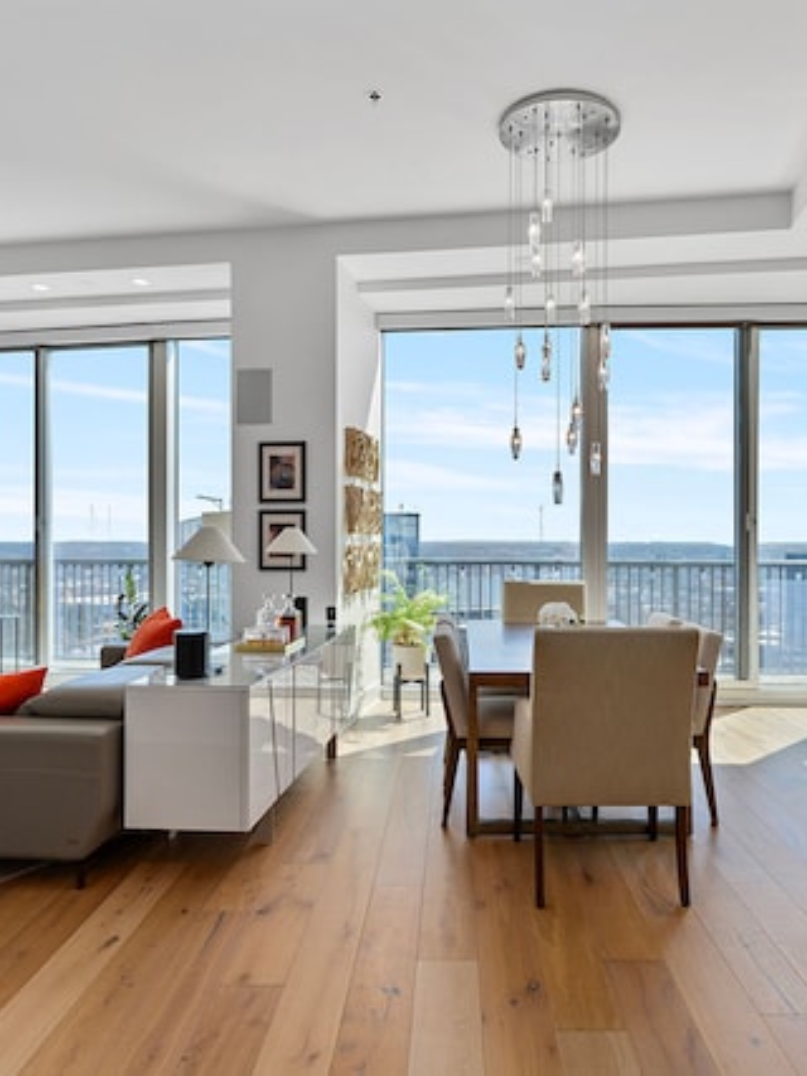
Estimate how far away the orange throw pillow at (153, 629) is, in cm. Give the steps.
Opposite edges: (173, 613), (127, 659)
True size ≈ 35.4 cm
Size in pixels = √((173 − 127)² + (659 − 613)²) = 65 px
Focal length ≈ 780 px
Depth = focal length × true size ÷ size in pixels = 780 × 35.4 ÷ 65 = 424.8 cm
